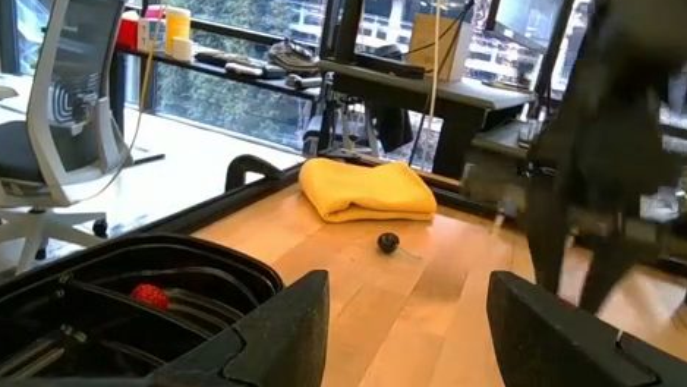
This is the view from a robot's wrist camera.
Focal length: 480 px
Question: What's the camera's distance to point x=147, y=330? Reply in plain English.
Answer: Its depth is about 327 mm.

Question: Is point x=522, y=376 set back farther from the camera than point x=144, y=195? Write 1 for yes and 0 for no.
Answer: 0

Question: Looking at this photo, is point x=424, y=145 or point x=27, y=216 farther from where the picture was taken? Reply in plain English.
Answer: I think point x=27, y=216.

